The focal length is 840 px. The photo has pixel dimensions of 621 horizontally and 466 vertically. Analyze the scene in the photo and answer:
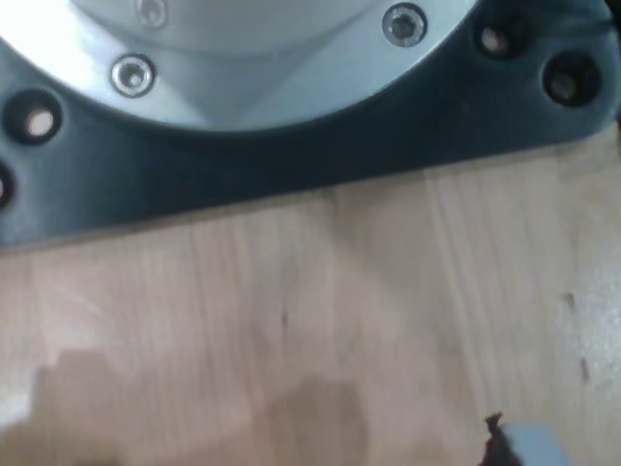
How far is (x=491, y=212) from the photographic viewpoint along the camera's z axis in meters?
0.18

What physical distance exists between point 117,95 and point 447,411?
0.09 m

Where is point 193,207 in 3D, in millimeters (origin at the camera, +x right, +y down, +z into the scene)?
(-24, -5, 173)

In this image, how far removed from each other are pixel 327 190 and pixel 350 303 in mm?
24

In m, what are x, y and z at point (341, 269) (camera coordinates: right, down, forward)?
(0.007, 0.008, 0.179)

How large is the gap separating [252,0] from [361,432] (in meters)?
0.09

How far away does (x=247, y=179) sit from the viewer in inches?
6.86

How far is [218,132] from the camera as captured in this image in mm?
164

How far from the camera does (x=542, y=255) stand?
0.598 ft

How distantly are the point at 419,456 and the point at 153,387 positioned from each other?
2.24 inches

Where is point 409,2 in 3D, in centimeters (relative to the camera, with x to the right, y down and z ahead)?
(1.9, -4.5, 16.7)

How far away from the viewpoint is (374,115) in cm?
17.6

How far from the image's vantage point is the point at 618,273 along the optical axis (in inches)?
7.22

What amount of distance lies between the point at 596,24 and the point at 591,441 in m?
0.09

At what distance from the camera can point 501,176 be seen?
0.599 feet

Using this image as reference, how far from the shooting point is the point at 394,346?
17.9 cm

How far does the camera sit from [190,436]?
6.89 inches
